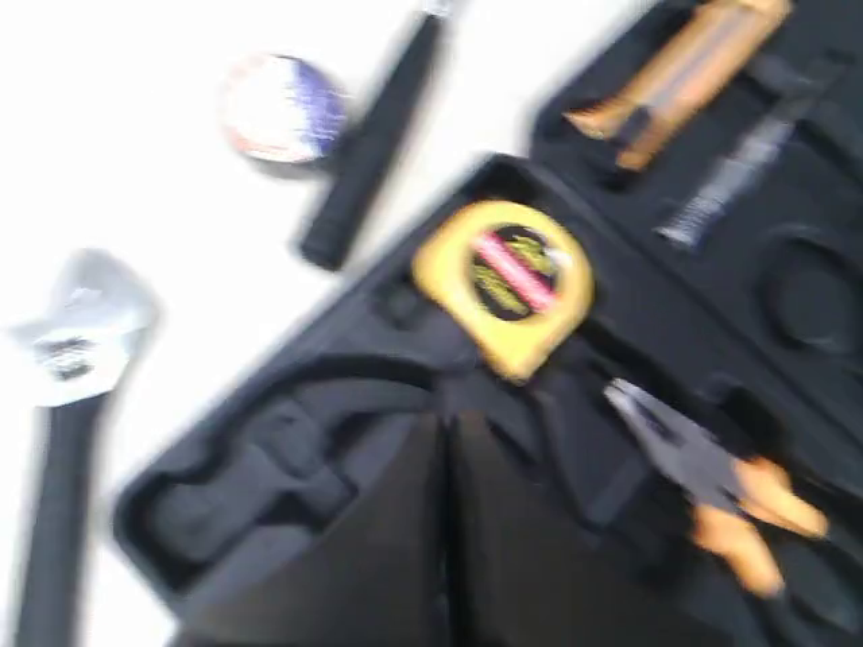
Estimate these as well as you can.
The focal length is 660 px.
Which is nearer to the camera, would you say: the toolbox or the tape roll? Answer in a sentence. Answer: Weighing the toolbox against the tape roll for camera distance, the nearer is the toolbox.
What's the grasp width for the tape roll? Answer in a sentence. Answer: The real width of the tape roll is roughly 2.2 inches.
